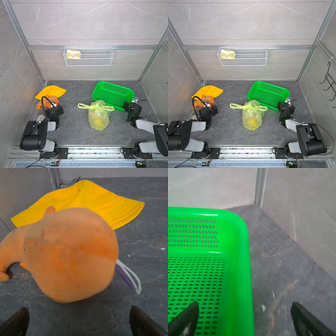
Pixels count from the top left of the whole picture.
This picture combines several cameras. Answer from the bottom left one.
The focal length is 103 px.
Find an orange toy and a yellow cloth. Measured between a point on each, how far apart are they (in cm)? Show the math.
Orange toy: at (67, 257), depth ≈ 9.1 cm
Yellow cloth: at (83, 199), depth ≈ 23.8 cm
Difference across the image ≈ 12.5 cm
Depth difference = 23.8 − 9.1 = 14.7 cm
Distance = √(difference across the image² + depth difference²) = √(12.5² + 14.7²) = 19.3 cm
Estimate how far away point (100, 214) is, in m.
0.23
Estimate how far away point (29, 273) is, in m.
0.18
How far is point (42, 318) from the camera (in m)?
0.14
